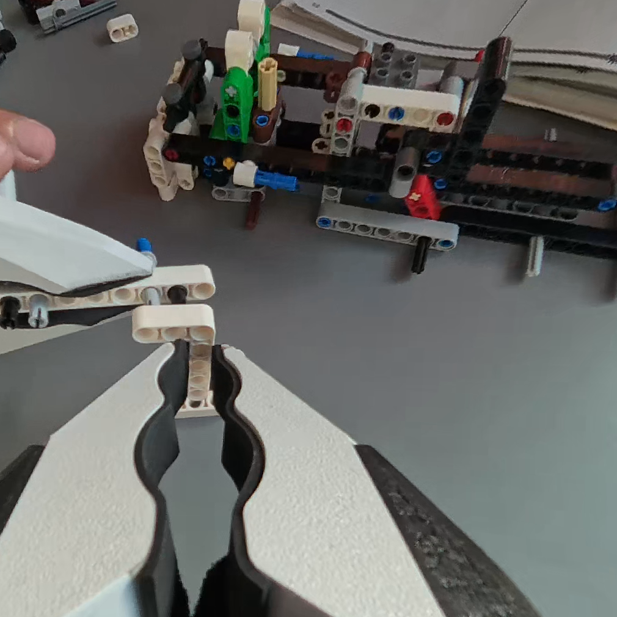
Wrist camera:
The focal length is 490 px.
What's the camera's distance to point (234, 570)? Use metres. 0.067 metres.
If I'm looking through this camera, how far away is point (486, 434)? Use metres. 0.185 metres.
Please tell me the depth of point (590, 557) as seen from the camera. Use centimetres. 16.6 centimetres.
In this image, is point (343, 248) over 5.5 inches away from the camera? Yes.
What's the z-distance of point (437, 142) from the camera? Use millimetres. 196 millimetres.
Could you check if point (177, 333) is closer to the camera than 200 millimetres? Yes.
